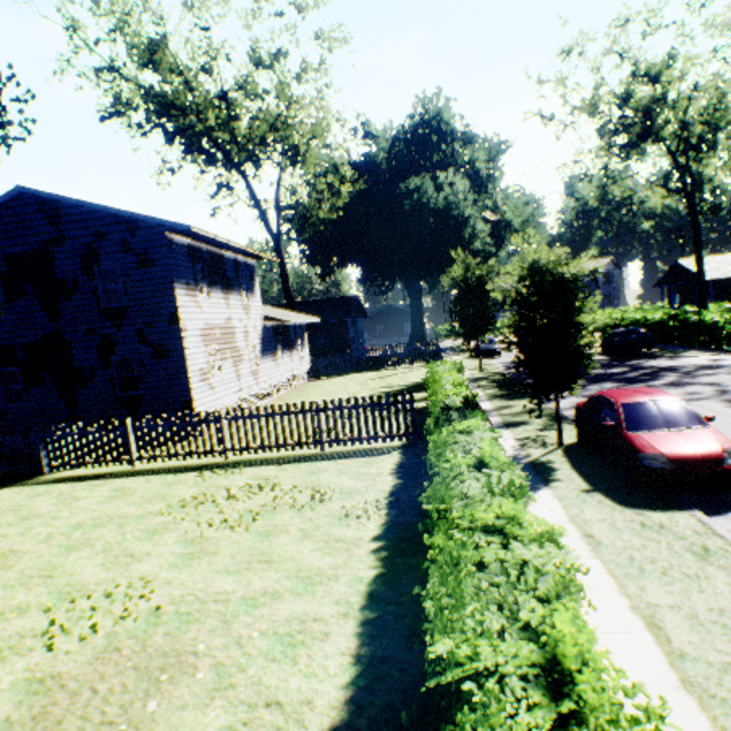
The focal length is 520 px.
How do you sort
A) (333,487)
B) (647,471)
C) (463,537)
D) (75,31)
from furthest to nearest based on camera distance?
(75,31) > (333,487) > (647,471) > (463,537)

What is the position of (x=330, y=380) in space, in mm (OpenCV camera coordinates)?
(-2475, 1212, 37921)

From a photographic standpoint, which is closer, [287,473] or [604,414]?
[604,414]

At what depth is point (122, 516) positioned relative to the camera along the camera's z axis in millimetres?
12115

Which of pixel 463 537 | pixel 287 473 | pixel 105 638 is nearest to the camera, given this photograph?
pixel 463 537

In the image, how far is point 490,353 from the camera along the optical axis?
40.6 metres

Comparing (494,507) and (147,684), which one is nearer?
(494,507)

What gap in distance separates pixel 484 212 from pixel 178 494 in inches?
2244

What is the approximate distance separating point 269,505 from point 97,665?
5426 mm

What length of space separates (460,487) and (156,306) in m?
17.6

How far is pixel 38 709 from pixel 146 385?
16.5m

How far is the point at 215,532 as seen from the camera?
1034cm

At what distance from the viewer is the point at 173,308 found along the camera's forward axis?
20607 millimetres

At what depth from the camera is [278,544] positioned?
369 inches

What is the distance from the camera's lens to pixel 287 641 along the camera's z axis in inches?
249

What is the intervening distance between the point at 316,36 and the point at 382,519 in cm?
3457

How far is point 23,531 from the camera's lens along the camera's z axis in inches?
469

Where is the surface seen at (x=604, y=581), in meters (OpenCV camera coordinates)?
(3.16, 2.87, 6.57)

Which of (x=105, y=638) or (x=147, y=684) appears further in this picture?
(x=105, y=638)

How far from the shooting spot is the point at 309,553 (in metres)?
8.80

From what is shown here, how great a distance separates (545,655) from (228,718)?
3789mm

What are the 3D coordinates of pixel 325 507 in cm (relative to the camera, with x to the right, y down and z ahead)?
(-84, 308, 1107)

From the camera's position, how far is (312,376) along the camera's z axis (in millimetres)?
43624
